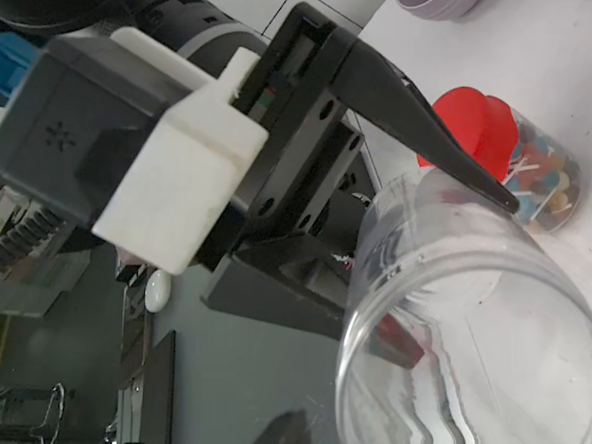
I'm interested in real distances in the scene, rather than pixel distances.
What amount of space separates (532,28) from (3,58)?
45.6cm

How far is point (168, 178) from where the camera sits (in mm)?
128

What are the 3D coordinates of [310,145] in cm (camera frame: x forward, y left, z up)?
(20.9, -0.7, 2.7)

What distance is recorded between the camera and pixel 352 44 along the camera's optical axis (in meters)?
0.18

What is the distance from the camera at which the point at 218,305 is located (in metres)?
0.21

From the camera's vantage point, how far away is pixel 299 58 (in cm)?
19.5

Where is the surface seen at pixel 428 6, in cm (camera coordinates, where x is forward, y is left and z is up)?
(51.8, -13.0, 20.4)

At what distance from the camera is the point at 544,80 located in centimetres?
44.3

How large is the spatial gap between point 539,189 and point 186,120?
304mm

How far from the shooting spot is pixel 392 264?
5.21 inches

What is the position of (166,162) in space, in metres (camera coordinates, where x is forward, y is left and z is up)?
(0.127, 0.025, 0.013)

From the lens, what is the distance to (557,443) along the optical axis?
12.0 centimetres

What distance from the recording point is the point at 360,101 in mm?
188

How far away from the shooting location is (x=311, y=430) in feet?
1.94
